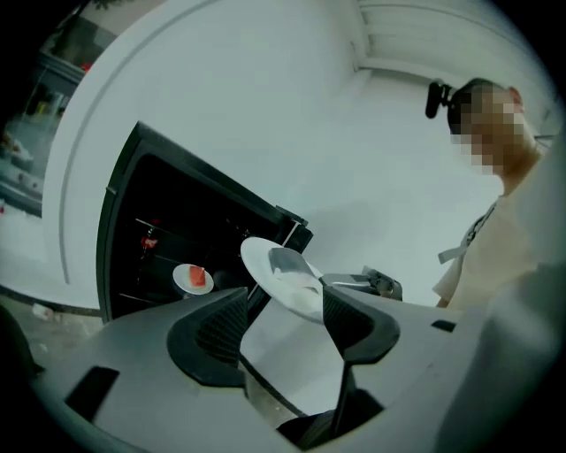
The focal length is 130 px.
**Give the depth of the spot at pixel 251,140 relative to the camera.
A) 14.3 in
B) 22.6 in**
B

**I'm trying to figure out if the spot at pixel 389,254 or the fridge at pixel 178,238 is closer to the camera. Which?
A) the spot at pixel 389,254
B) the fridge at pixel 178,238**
B

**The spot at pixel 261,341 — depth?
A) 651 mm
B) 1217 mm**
A

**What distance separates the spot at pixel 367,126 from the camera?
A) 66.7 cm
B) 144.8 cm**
A

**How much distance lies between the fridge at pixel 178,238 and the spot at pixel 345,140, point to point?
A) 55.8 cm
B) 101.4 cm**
B

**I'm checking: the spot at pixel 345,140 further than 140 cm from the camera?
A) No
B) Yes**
A

